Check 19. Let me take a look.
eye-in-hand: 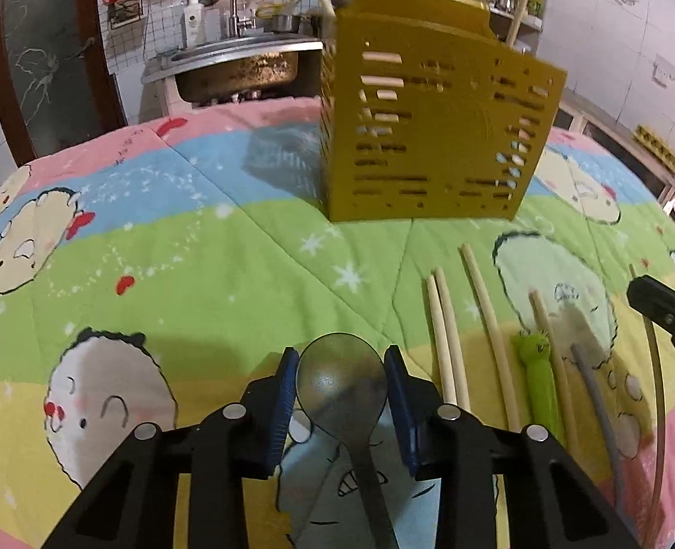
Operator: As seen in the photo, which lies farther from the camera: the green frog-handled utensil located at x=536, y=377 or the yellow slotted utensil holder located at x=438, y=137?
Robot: the yellow slotted utensil holder
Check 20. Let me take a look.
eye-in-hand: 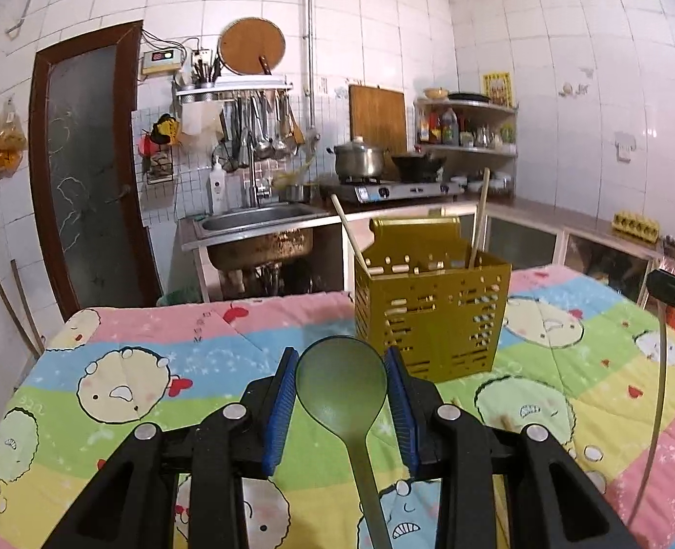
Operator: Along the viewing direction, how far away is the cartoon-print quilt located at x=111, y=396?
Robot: 26cm
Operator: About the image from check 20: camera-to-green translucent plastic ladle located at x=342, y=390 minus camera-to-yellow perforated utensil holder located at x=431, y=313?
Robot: -16cm
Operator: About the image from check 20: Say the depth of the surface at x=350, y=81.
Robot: 155cm
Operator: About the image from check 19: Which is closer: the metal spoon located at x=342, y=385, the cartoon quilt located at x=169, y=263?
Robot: the metal spoon
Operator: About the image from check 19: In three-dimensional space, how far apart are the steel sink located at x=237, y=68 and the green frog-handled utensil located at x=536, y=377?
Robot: 104cm
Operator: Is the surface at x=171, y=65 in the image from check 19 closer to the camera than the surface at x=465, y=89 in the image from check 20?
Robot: yes
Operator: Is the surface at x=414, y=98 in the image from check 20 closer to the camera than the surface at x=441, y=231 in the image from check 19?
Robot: no
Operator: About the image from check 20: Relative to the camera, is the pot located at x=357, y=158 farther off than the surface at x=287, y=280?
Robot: no
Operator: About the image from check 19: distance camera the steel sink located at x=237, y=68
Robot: 76cm
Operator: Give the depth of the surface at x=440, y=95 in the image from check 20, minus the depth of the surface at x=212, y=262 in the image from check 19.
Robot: 153cm
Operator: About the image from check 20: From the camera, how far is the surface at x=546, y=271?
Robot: 53cm
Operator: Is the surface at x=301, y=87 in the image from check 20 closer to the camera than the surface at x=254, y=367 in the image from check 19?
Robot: no
